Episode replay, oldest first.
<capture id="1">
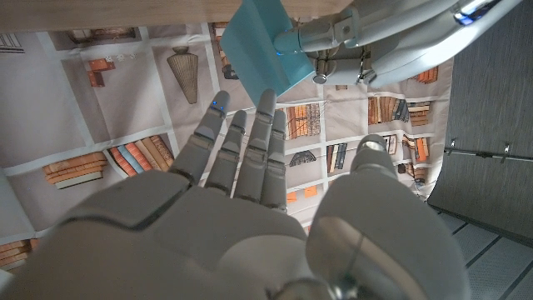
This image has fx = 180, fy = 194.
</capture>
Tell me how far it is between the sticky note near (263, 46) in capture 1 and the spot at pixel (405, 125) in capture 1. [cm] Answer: 91
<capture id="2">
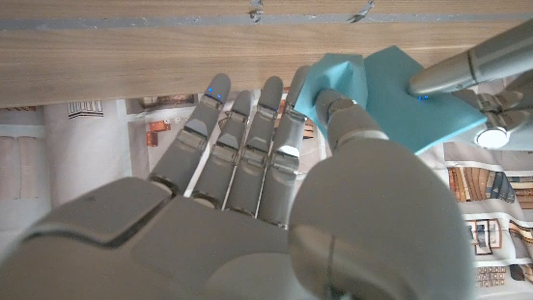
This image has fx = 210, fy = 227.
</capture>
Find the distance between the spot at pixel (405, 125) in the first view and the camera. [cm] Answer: 83
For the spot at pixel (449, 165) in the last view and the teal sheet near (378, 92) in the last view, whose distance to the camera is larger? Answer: spot at pixel (449, 165) in the last view
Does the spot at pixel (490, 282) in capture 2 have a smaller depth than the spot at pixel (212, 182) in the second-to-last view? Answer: No.
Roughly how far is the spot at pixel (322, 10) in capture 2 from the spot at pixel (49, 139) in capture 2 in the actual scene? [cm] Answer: 60
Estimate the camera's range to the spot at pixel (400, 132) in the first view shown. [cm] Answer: 84
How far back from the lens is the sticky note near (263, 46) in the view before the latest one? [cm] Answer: 16
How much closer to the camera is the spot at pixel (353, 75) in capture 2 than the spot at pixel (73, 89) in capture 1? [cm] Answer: 30
